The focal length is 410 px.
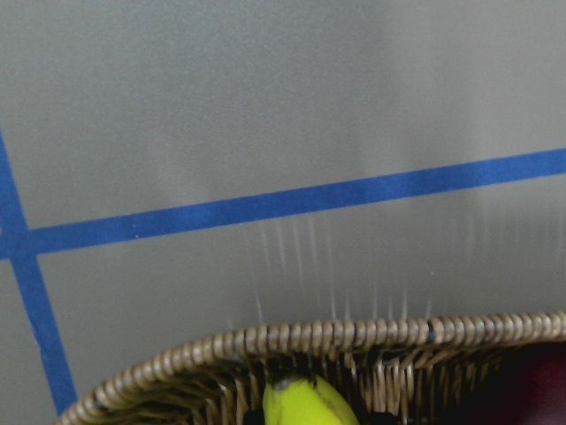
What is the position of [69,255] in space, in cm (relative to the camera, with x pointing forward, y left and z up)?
(15.5, 8.1, -1.7)

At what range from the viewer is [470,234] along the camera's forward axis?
0.161m

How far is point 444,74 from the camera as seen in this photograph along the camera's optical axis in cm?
14.7

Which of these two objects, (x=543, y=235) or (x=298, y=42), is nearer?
(x=298, y=42)

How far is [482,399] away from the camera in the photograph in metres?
0.143

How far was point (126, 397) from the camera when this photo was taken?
0.133 meters

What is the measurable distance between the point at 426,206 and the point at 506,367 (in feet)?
0.207

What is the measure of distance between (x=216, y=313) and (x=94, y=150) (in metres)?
0.077

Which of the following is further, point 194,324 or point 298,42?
point 194,324

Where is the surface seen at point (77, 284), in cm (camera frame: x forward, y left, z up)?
(15.7, 7.9, -2.8)

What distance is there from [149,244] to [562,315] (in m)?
0.142

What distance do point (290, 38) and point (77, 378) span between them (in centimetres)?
15.7

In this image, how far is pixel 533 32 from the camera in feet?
0.477

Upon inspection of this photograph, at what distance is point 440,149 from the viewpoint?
0.153m

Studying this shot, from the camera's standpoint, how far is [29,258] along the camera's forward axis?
15.4 cm

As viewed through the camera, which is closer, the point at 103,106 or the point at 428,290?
the point at 103,106

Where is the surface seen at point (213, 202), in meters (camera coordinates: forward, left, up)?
(0.153, 0.026, 0.003)

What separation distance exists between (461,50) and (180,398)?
6.35 inches

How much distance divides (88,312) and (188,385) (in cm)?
5.1

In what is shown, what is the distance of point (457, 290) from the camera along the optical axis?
16.6 centimetres

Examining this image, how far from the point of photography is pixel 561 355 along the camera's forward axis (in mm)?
130
